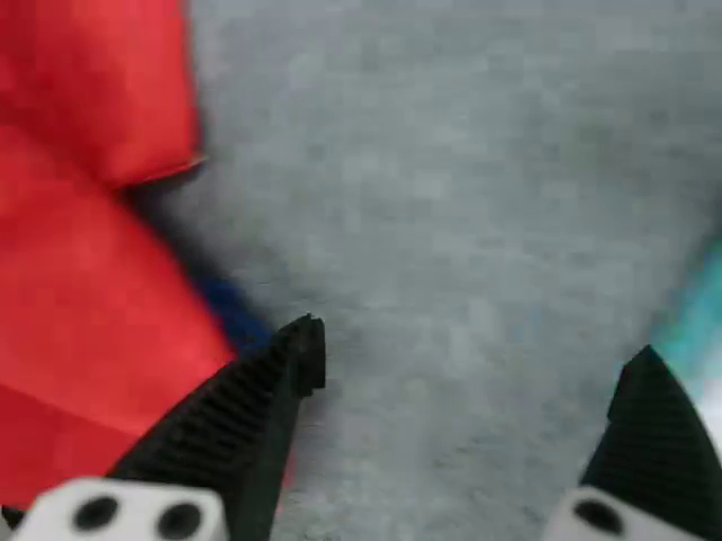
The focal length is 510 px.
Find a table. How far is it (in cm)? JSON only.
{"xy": [451, 170], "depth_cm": 19.6}
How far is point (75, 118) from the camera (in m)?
0.194
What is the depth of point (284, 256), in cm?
21.3
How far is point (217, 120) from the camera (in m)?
0.195
